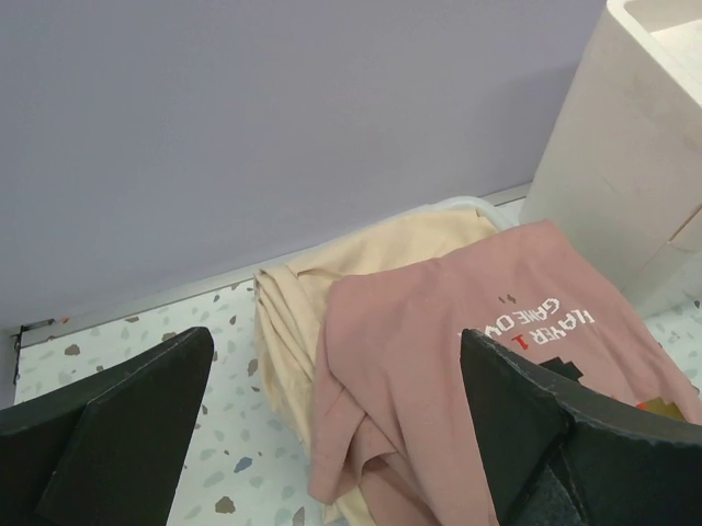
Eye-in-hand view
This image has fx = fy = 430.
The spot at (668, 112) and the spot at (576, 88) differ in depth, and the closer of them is the spot at (668, 112).
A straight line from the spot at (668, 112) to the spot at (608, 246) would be 15.2 cm long.
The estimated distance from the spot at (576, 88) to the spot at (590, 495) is 44.1 cm.
